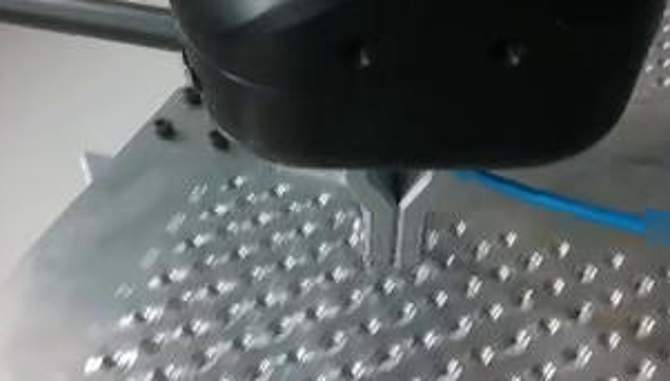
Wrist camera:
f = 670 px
depth of the tabletop at <419, 370>: 223 mm.
point-to-point distance the spot at <63, 308>–the tabletop at <419, 370>: 133 mm.
the spot at <635, 132> depth from viewpoint: 321 mm.
